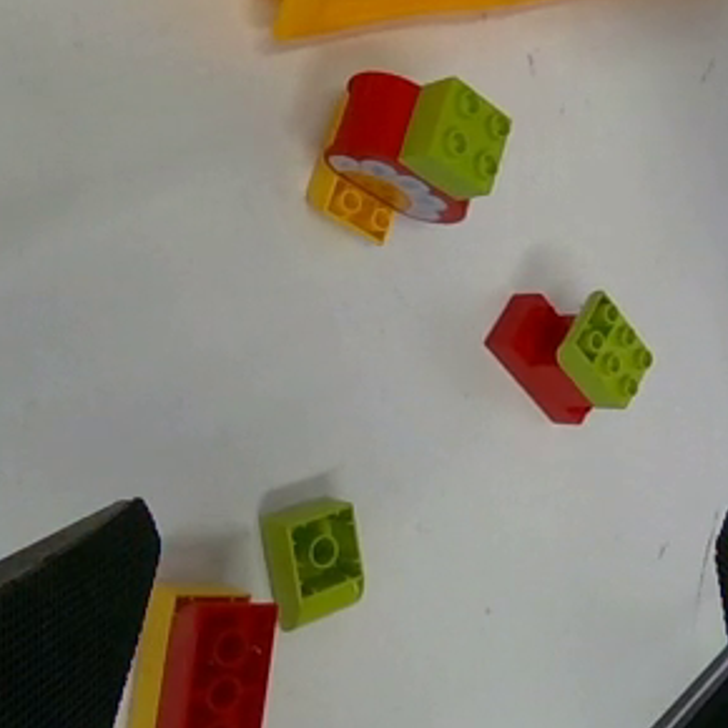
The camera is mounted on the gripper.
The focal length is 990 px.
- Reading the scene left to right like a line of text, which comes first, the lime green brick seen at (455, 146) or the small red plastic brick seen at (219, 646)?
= the small red plastic brick
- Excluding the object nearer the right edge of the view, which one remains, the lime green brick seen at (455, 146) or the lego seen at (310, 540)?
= the lego
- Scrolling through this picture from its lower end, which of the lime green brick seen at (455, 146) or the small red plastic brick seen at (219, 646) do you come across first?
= the small red plastic brick
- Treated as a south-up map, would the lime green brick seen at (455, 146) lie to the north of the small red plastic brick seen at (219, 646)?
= no
